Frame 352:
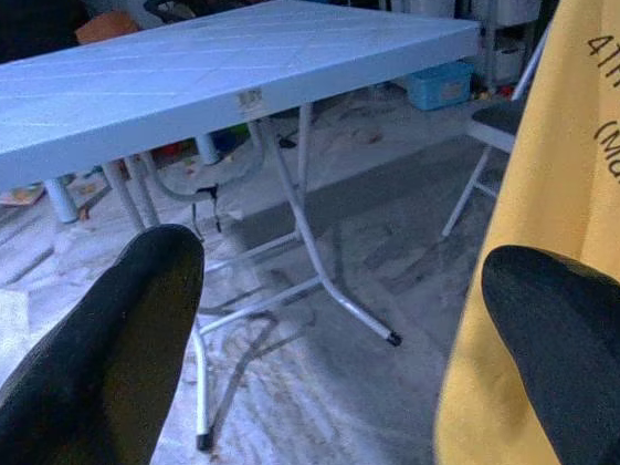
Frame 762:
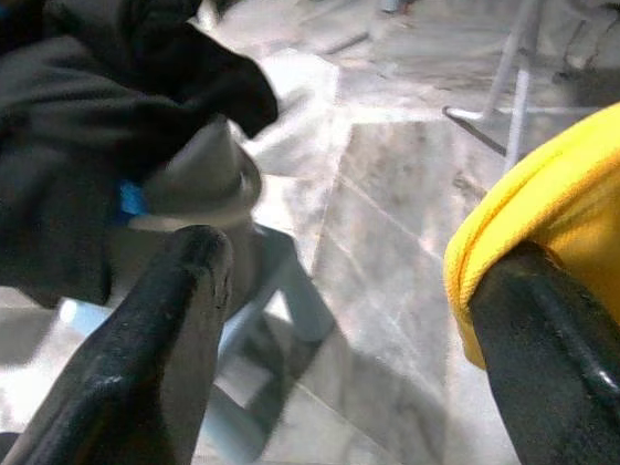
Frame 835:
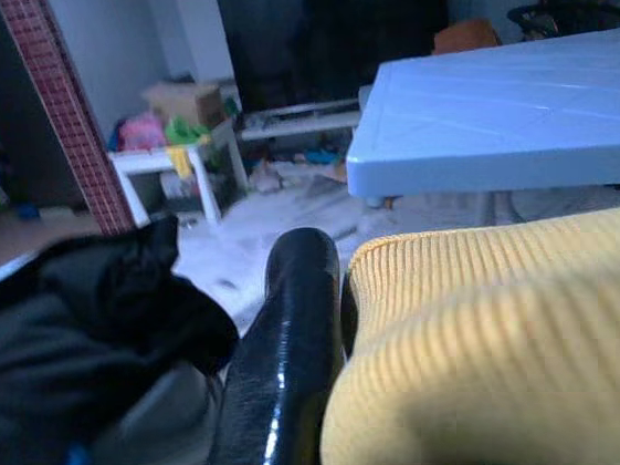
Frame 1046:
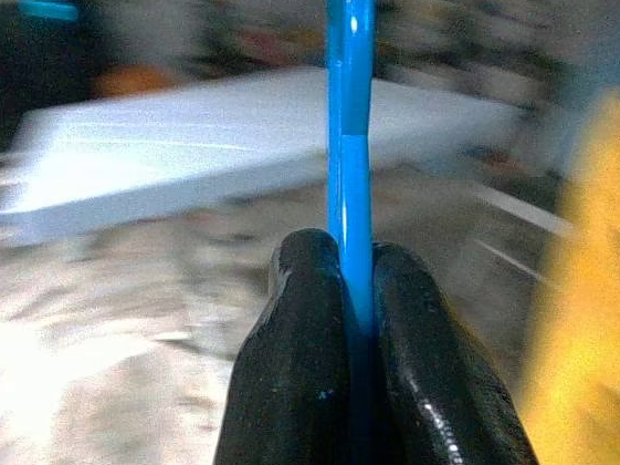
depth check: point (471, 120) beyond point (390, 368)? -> yes
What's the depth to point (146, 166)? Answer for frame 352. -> 92.8 cm
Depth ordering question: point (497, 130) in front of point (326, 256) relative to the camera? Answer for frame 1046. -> no
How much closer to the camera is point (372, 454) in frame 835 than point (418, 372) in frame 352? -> 90.8 cm
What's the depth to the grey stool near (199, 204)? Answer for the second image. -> 45.4 cm
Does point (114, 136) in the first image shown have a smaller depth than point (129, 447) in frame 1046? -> yes
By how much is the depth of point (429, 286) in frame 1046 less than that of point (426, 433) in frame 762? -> 66.9 cm
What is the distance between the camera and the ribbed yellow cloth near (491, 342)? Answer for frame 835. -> 5.9 cm
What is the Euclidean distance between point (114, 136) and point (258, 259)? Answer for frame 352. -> 86.1 cm
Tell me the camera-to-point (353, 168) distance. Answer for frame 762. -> 113.3 cm
